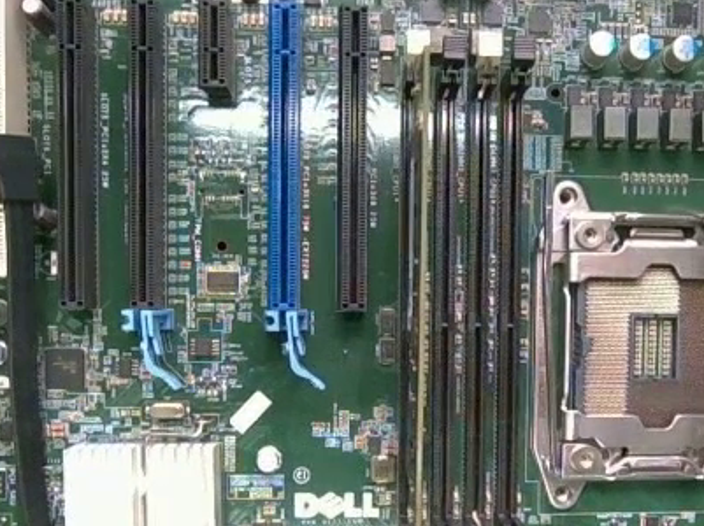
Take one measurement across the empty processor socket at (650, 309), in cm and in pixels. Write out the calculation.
Real size ~ 8.3 cm
Opposite edges: (650, 216), (650, 479)
Apparent size = 479 - 216 = 263 px
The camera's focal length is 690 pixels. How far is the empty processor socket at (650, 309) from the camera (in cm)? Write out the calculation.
Depth = focal length * real size / apparent size = 690 * 8.3 / 263 = 21.8 cm
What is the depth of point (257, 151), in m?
0.210
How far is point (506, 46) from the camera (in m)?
0.213
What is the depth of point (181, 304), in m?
0.210
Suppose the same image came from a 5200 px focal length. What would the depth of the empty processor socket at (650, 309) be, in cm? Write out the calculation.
Depth = focal length * real size / apparent size = 5200 * 8.3 / 263 = 164.1 cm
